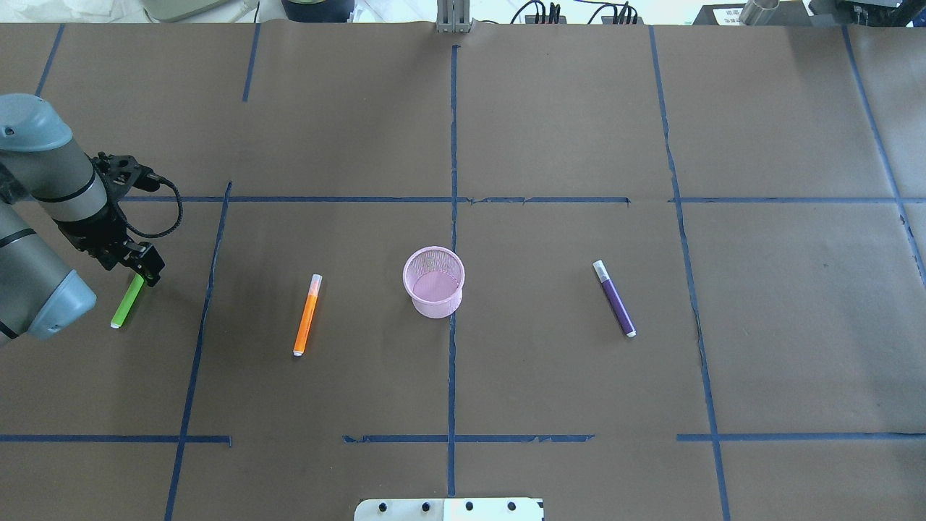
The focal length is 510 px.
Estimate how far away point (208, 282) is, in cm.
83.6
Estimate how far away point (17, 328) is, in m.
0.56
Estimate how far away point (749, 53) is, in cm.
102.4
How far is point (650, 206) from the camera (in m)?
0.90
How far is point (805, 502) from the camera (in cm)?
73.3
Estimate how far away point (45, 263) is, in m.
0.57
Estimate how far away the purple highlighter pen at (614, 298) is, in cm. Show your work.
Real span ≈ 13.6 cm
Edges: (596, 260), (632, 336)
Span in pixels = √((632 - 596)² + (336 - 260)²) = 84 px
Distance from the camera = focal length × real span / span in pixels = 510 × 13.6 / 84 = 82.6 cm
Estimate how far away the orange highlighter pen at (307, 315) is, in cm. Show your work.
Real span ≈ 13.6 cm
Edges: (296, 356), (318, 274)
Span in pixels = √((318 - 296)² + (356 - 274)²) = 85 px
Distance from the camera = focal length × real span / span in pixels = 510 × 13.6 / 85 = 81.6 cm
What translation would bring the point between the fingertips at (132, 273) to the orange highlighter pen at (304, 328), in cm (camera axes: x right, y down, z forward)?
28.5, 8.8, -1.8
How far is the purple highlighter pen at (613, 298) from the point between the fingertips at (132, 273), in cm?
78.4
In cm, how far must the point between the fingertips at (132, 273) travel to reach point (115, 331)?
9.4
